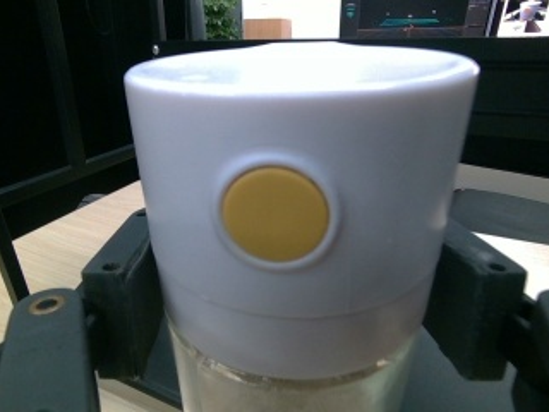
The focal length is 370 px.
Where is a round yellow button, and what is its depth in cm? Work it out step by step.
Pixel: (275, 213)
Edges: (222, 213), (328, 213)
Span in pixels = 328 − 222 = 106 px
True span ≈ 1.5 cm
Depth = focal length × true span ÷ span in pixels = 370 × 1.5 ÷ 106 = 5.2 cm
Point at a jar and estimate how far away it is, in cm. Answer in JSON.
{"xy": [301, 206], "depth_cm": 5.3}
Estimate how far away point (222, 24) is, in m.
4.13
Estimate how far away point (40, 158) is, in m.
1.40
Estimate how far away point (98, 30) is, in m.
1.46
